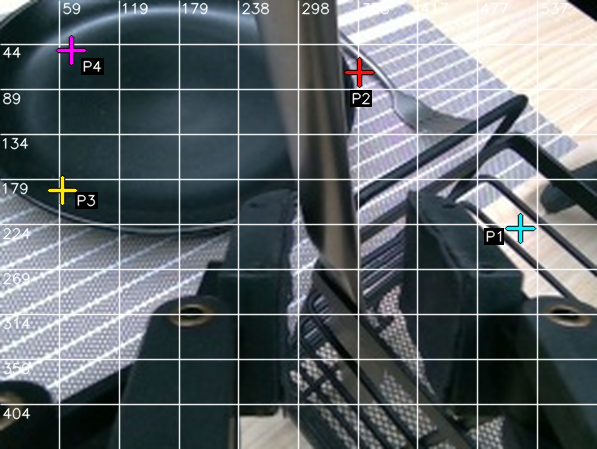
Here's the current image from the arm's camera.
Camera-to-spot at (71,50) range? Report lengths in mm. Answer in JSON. {"answer_mm": 310}
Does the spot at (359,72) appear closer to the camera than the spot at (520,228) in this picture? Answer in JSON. {"answer": false}
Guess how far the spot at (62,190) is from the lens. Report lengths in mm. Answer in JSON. {"answer_mm": 252}
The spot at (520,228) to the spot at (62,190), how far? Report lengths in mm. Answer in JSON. {"answer_mm": 249}
